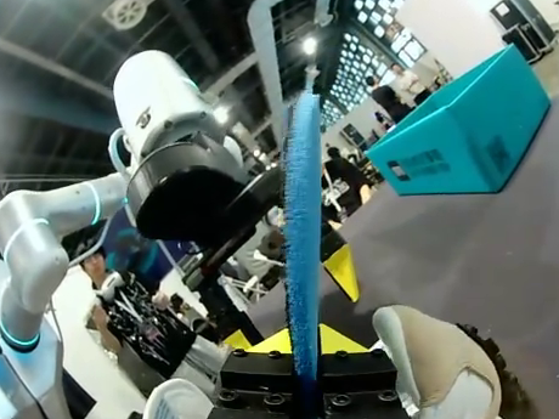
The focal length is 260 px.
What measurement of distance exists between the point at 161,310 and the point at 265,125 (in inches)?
282.37

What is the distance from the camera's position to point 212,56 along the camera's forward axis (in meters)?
5.486

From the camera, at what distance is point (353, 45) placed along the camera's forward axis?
6.397 metres

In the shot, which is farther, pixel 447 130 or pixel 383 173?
pixel 383 173

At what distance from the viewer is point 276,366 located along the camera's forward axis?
0.216 ft

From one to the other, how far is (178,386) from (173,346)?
1469 millimetres

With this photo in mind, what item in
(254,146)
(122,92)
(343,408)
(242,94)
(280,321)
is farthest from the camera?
(254,146)

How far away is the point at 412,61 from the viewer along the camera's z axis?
531.9 cm

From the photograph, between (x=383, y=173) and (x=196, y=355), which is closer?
(x=383, y=173)

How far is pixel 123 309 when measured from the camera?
132.6 centimetres

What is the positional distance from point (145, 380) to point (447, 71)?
766.4cm

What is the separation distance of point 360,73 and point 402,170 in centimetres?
777.0

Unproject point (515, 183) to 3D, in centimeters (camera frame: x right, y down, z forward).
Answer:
(31.4, -4.4, 23.4)

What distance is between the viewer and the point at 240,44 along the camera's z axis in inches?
221.43

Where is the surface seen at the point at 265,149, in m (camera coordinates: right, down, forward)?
(-0.455, -1.853, 7.836)

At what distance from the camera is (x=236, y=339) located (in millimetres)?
183

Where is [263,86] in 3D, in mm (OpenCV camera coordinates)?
(-581, -3761, 7218)

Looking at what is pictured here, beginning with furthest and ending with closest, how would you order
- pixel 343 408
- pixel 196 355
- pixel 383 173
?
pixel 196 355 > pixel 383 173 > pixel 343 408

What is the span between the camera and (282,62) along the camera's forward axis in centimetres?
678.7

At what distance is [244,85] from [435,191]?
297.45 inches

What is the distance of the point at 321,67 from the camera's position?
730.9cm

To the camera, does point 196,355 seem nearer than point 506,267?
No

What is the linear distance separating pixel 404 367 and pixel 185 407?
12.5cm
